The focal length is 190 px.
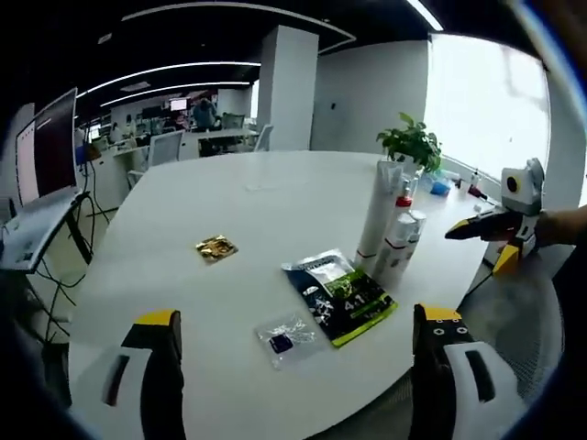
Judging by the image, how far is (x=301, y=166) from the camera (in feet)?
2.886

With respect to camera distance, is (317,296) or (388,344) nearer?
(388,344)

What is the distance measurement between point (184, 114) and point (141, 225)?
4.451 meters

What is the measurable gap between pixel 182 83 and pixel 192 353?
5.964m

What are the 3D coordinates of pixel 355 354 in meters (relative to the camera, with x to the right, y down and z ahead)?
(0.070, 0.161, 0.184)

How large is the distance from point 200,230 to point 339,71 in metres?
3.843

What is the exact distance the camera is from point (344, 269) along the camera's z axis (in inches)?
12.19

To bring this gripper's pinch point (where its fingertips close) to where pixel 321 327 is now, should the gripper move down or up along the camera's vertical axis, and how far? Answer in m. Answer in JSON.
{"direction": "down", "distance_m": 0.085}

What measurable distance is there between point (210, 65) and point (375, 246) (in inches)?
227.27

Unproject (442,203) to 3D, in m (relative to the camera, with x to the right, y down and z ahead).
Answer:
(0.642, -0.075, 0.680)

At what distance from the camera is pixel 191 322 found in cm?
20.1

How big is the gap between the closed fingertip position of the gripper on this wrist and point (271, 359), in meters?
0.122

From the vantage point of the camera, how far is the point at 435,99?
1656 millimetres

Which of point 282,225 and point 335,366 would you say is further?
point 282,225

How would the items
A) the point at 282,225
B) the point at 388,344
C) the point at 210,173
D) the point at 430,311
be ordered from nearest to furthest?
the point at 430,311, the point at 388,344, the point at 282,225, the point at 210,173

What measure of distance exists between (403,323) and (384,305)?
0.041 meters

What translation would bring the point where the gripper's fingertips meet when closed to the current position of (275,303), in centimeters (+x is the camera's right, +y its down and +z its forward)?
(-2.7, 6.5, 12.4)

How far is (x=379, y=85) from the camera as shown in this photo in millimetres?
2269

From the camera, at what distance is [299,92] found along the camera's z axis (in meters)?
2.600

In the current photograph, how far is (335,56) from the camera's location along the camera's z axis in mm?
2746

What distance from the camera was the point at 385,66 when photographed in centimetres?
203.4

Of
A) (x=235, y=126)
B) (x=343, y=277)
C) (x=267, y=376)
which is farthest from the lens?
(x=235, y=126)

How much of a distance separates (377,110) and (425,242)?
2.852 m

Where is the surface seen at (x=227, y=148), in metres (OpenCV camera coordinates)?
(-1.140, -1.155, 2.861)

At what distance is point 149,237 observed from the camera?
335mm

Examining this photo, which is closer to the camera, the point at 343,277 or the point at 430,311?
the point at 430,311

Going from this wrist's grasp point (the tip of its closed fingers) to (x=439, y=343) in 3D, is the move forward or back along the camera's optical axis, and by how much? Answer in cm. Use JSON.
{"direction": "back", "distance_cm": 7.6}
